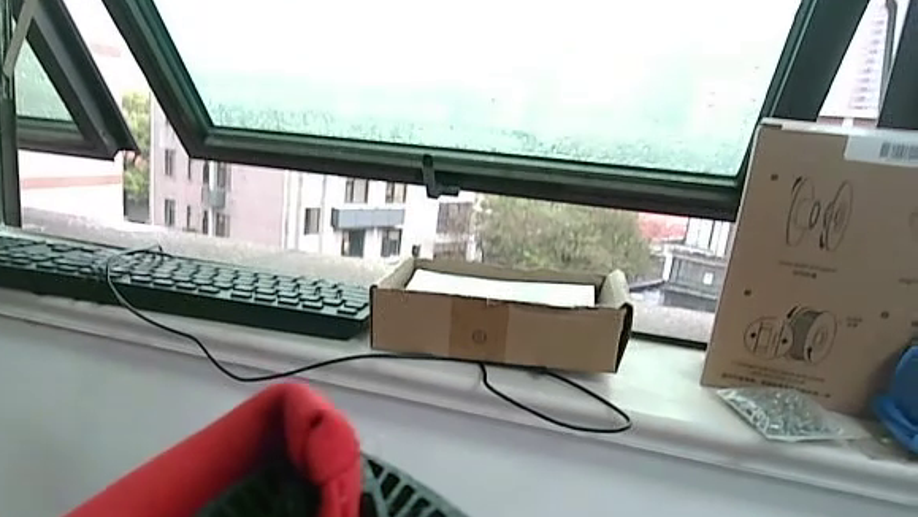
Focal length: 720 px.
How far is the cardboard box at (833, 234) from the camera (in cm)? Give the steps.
Actual span ≈ 19.1 cm
Edge pixels: (802, 390), (854, 129)
Span in pixels = √((854 − 802)² + (390 − 129)²) = 266 px
Depth = focal length × actual span ÷ span in pixels = 720 × 19.1 ÷ 266 = 51.7 cm
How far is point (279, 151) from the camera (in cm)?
84.8
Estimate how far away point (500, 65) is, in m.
0.714
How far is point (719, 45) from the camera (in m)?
0.634
